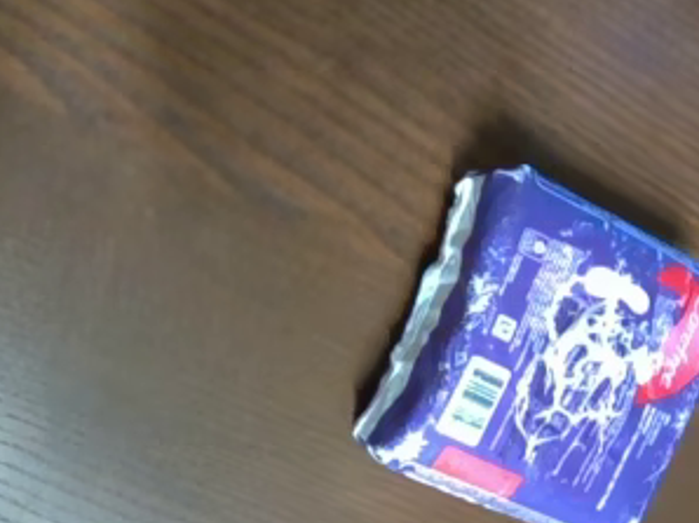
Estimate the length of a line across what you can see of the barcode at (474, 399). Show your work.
Physical span ≈ 3.3 cm
Endpoints: (454, 440), (492, 364)
Span in the image = √((492 − 454)² + (440 − 364)²) = 85 px
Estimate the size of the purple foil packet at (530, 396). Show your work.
Physical span ≈ 12.5 cm
Endpoints: (483, 502), (611, 215)
Span in the image = √((611 − 483)² + (502 − 215)²) = 314 px
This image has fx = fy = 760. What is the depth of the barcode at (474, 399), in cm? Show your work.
Distance = focal length × physical span / span in the image = 760 × 3.3 / 85 = 29.5 cm
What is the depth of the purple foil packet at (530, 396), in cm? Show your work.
Distance = focal length × physical span / span in the image = 760 × 12.5 / 314 = 30.3 cm
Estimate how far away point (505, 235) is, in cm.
29.2
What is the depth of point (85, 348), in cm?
31.4
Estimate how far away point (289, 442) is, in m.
0.340
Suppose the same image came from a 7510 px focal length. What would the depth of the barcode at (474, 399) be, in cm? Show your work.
Distance = focal length × physical span / span in the image = 7510 × 3.3 / 85 = 291.6 cm
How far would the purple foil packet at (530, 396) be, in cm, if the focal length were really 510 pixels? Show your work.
Distance = focal length × physical span / span in the image = 510 × 12.5 / 314 = 20.3 cm
